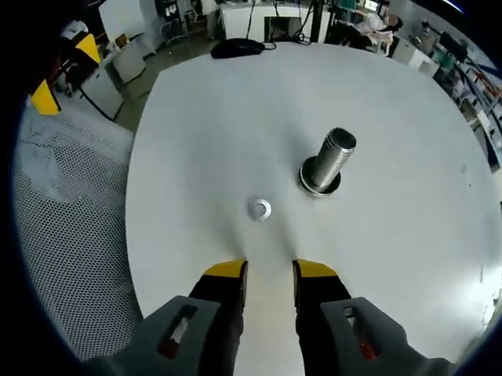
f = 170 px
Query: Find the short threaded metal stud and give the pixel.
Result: (329, 160)
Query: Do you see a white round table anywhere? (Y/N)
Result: Y
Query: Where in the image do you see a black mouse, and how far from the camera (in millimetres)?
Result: (239, 47), 238 millimeters
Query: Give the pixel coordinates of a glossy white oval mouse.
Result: I can't spot any glossy white oval mouse.
